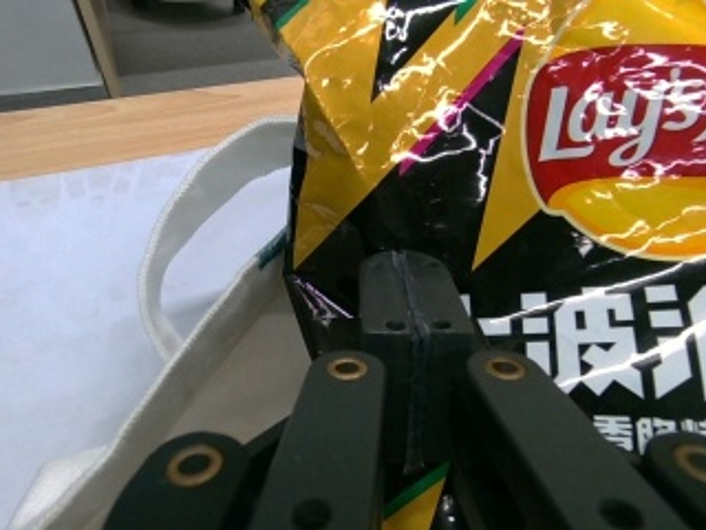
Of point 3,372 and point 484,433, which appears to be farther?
point 3,372

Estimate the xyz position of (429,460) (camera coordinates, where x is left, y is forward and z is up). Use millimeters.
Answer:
(-13, 81, -33)

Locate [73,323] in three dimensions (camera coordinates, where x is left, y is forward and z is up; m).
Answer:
(0.118, 0.201, -0.025)

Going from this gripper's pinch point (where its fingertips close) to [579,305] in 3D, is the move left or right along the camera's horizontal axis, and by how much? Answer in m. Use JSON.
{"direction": "right", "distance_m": 0.038}

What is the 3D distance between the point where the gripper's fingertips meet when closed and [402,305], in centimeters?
2.8

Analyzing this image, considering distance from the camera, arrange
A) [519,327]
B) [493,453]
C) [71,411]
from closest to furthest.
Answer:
[493,453] < [519,327] < [71,411]

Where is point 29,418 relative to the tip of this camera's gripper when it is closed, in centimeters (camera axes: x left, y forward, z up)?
(12.8, 6.1, -4.9)

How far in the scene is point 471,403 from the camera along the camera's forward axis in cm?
7.1

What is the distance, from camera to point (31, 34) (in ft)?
3.498

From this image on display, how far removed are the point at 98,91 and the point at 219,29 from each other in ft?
1.667

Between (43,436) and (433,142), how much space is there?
17.1 cm

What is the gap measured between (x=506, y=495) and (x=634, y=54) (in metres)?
0.092

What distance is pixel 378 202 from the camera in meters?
0.106

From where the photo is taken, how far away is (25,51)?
108.5 cm

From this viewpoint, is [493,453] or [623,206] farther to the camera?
[623,206]

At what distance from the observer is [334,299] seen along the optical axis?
110 millimetres

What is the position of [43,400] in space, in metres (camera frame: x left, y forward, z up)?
(0.118, 0.179, -0.051)

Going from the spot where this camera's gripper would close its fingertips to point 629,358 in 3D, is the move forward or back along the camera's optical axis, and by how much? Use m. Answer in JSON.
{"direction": "back", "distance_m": 0.019}

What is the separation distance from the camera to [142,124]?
307mm

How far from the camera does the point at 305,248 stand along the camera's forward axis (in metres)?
0.113

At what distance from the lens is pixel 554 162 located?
10.1cm

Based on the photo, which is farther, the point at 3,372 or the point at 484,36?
the point at 3,372

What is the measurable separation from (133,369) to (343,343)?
0.124 metres

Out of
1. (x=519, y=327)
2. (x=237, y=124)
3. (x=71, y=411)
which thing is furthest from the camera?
(x=237, y=124)

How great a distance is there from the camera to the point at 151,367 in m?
0.192

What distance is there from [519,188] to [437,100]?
2.6 centimetres

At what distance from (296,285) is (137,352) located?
11.5cm
